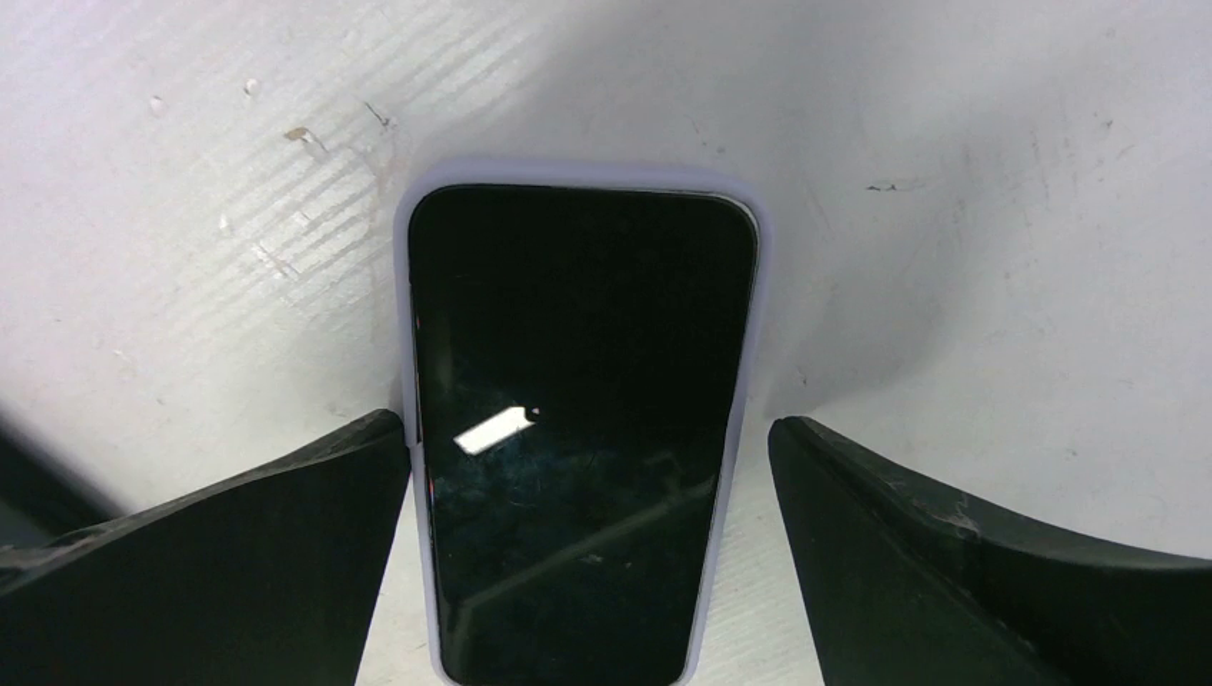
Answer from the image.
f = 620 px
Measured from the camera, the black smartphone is 0.137 m away.
